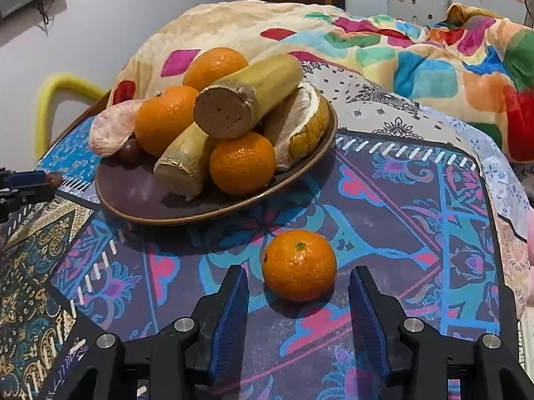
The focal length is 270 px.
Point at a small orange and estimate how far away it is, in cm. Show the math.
Pixel: (300, 266)
Edges: (262, 271), (336, 260)
Size in pixels = sqrt((336 - 262)**2 + (271 - 260)**2) = 75 px
Actual size ~ 3.2 cm
Depth = focal length * actual size / size in pixels = 270 * 3.2 / 75 = 11.5 cm
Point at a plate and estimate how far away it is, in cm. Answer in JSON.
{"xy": [129, 192], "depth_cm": 16.6}
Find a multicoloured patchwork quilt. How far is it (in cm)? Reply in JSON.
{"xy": [485, 81], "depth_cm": 35.6}
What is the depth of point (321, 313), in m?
0.117
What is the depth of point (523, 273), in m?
0.258
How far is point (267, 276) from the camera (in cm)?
11.4
